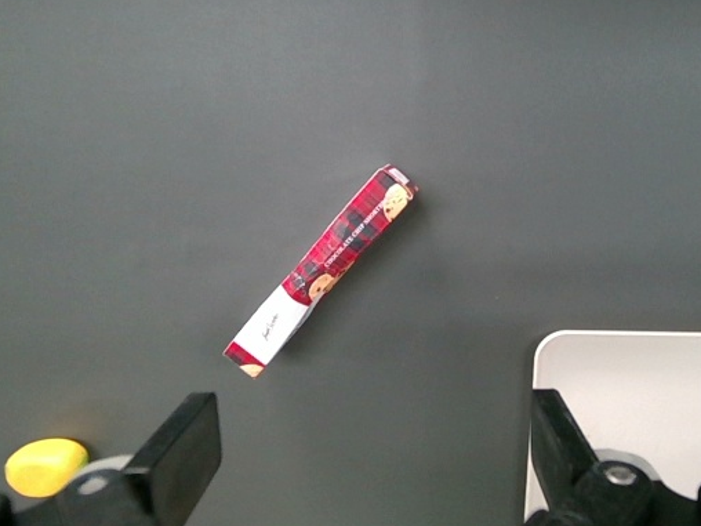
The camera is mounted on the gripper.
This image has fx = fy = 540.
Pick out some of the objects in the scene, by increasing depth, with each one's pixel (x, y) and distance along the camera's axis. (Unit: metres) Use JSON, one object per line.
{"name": "red cookie box", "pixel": [388, 191], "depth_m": 0.476}
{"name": "yellow round object", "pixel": [40, 468], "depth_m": 0.587}

